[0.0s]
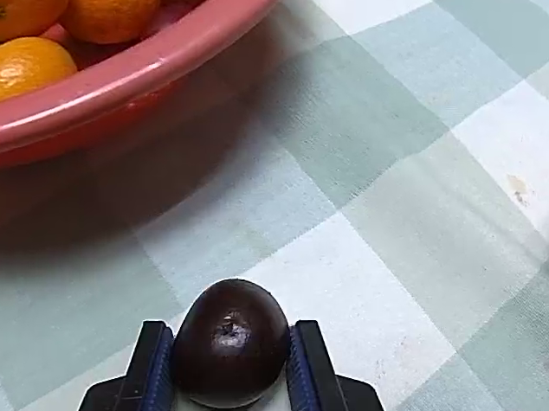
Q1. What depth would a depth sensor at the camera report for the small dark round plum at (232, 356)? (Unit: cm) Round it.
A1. Somewhere near 11 cm.

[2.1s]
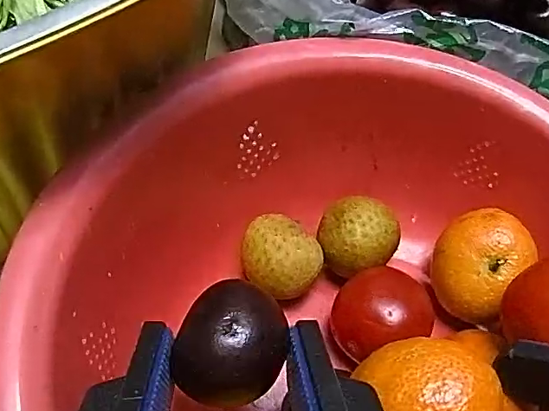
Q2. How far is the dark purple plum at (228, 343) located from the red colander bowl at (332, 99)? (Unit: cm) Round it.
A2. The distance is about 9 cm.

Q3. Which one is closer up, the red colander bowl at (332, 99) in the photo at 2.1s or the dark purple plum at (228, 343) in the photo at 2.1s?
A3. Should be the dark purple plum.

